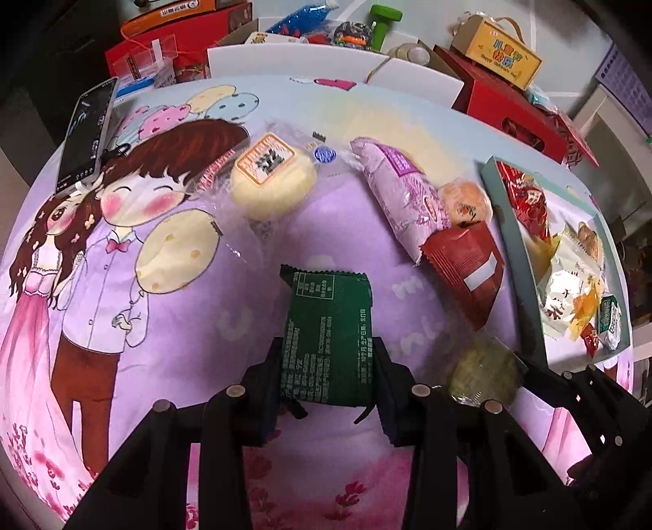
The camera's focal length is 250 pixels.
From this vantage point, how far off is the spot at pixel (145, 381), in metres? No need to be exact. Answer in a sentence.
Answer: The spot at pixel (145, 381) has a depth from the camera of 0.12 m.
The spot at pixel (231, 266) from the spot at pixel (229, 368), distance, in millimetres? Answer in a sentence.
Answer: The segment joining the spot at pixel (231, 266) and the spot at pixel (229, 368) has a length of 63 mm.
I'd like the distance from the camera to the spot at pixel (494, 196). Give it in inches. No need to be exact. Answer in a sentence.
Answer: The z-distance from the camera to the spot at pixel (494, 196) is 8 in.
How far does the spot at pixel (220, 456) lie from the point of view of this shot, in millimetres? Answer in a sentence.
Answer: The spot at pixel (220, 456) appears at a camera distance of 50 mm.
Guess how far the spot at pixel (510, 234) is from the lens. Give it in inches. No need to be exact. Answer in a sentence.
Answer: The distance from the camera to the spot at pixel (510, 234) is 7 in.
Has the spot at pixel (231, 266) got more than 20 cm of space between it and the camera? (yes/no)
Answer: no
